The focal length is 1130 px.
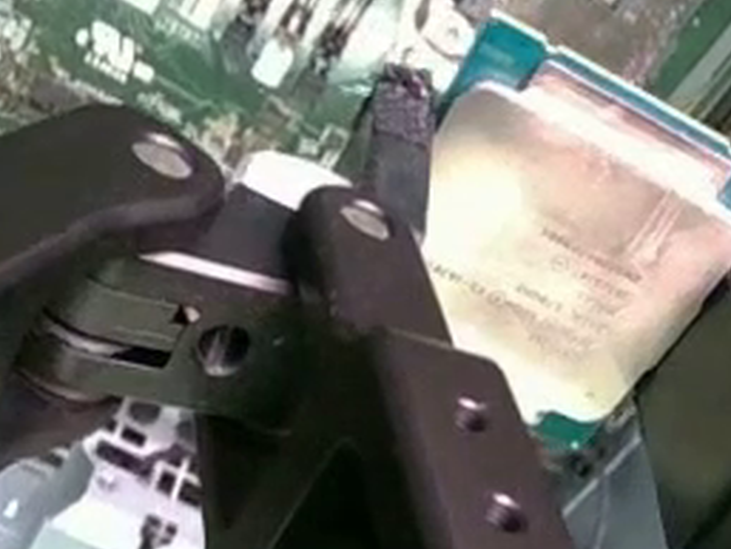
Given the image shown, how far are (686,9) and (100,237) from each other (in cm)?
21.2

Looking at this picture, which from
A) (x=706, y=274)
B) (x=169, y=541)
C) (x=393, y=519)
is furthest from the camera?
(x=169, y=541)

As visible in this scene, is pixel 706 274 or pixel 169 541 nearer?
pixel 706 274

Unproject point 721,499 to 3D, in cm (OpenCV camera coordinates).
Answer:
(4.1, 2.6, 12.7)

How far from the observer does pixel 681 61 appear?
0.916ft

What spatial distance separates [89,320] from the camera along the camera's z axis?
0.101 metres

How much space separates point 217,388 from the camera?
0.107 m

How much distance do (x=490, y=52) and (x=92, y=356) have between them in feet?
0.201

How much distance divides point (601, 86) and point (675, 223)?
0.78 inches

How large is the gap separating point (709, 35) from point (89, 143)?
209 millimetres

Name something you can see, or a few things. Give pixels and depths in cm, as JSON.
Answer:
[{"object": "cpu", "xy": [570, 243], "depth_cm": 14.3}]

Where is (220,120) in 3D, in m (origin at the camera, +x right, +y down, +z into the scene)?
(-0.038, -0.040, 0.305)

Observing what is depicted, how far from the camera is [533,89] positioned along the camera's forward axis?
0.136 m

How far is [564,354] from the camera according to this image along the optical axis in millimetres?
153

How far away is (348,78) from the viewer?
0.963 ft

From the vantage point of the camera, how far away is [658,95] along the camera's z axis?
284 mm

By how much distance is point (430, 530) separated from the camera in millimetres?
73

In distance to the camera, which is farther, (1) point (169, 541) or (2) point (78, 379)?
(1) point (169, 541)
